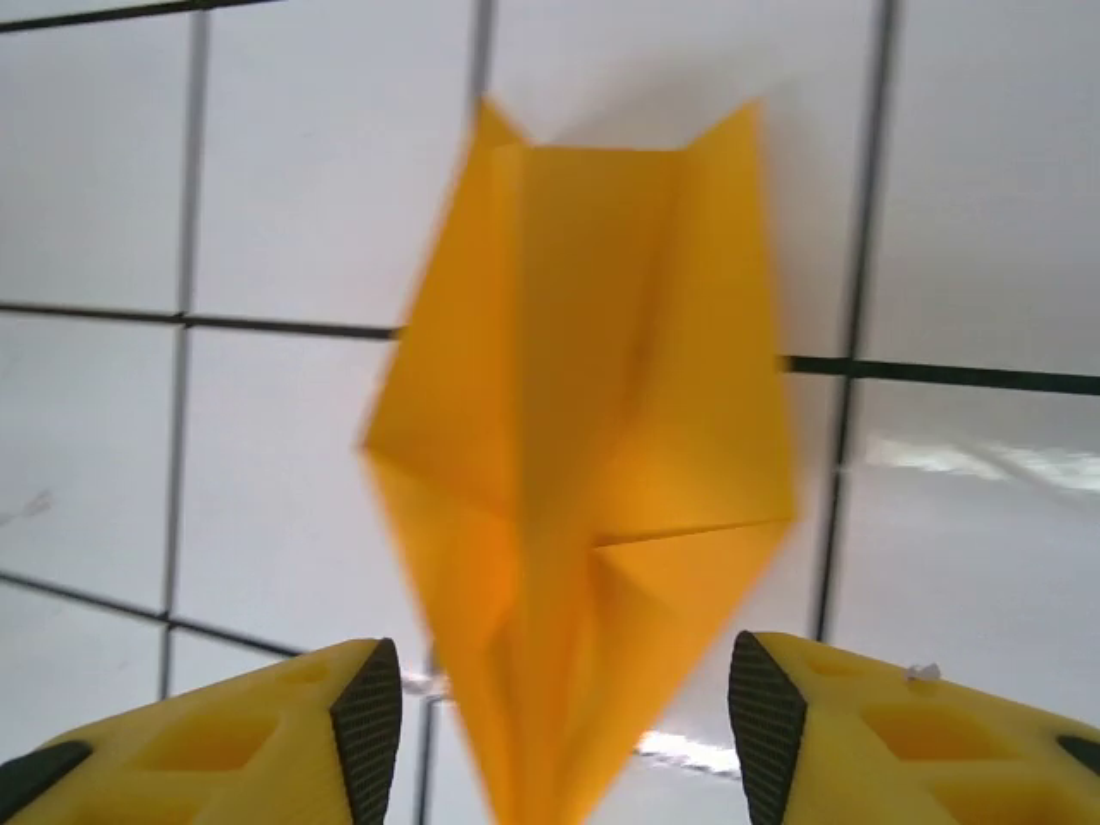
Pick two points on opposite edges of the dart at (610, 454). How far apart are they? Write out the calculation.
True span ~ 9.0 cm
Edges: (374, 480), (790, 435)
Apparent span = sqrt((790 - 374)**2 + (480 - 435)**2) = 418 px
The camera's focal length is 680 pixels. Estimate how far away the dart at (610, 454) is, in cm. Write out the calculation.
Distance = focal length * true span / apparent span = 680 * 9.0 / 418 = 14.6 cm
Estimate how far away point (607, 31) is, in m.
0.170
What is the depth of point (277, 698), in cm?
7.2
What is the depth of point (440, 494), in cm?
15.2
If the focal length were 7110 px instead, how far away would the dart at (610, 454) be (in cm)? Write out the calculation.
Distance = focal length * true span / apparent span = 7110 * 9.0 / 418 = 153.1 cm
